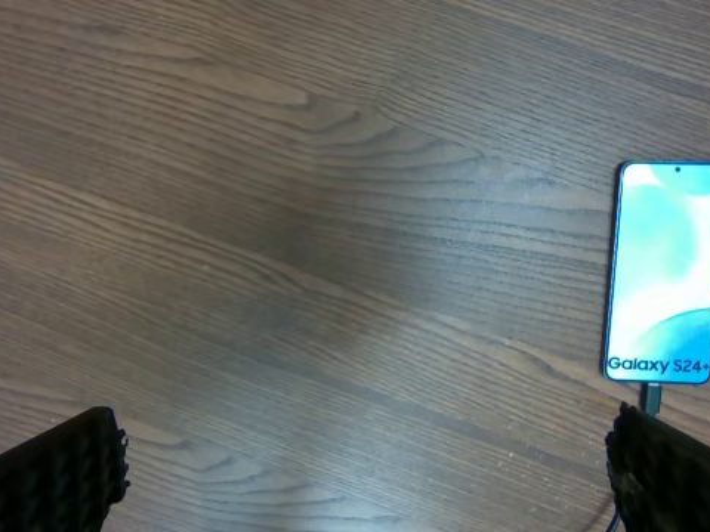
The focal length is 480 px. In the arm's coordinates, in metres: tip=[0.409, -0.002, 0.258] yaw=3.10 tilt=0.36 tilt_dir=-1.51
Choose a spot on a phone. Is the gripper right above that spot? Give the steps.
Phone: pixel (675, 194)
Going straight down, the gripper lands at: (364, 278)
Error right in the picture ≈ 0.214 m
Error up in the picture ≈ 0.064 m
Picture right, in the arm's axes = (cos(yaw), sin(yaw)) = (cos(3.10), sin(3.10)) = (-0.999, 0.042)
Picture up, in the arm's axes = (-sin(yaw), cos(yaw)) = (-0.042, -0.999)
Move = error right · picture right + error up · picture up = 0.214 · (-0.999, 0.042) + 0.064 · (-0.042, -0.999) = (-0.216, -0.055) m
Target = tip + move = (0.409, -0.002) + (-0.216, -0.055) = (0.193, -0.057) m
Length of the move = √((-0.216)² + (-0.055)²) = 0.223 m
Lined up (within 0.02 m)? 0.223 ≥ 0.02, so no
